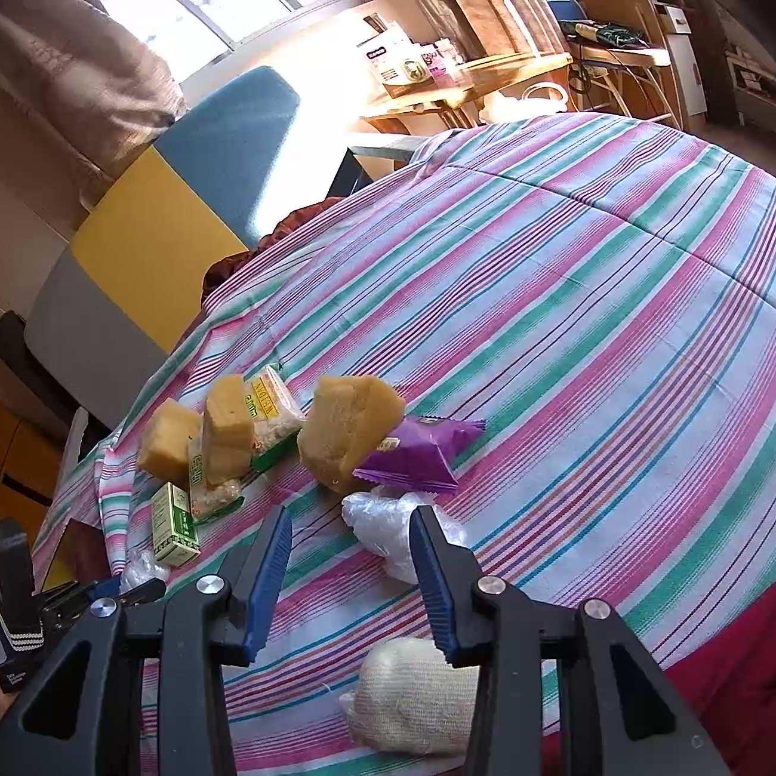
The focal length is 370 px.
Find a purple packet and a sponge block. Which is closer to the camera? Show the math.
Purple packet: at (415, 456), depth ≈ 18.3 cm
Sponge block: at (352, 413), depth ≈ 22.0 cm
Compare the depths: 18.3 < 22.0
Closer to the camera: purple packet
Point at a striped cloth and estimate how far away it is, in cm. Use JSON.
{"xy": [611, 289], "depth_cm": 19.7}
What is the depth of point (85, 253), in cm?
76.2
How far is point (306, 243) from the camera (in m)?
0.486
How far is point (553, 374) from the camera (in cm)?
19.8
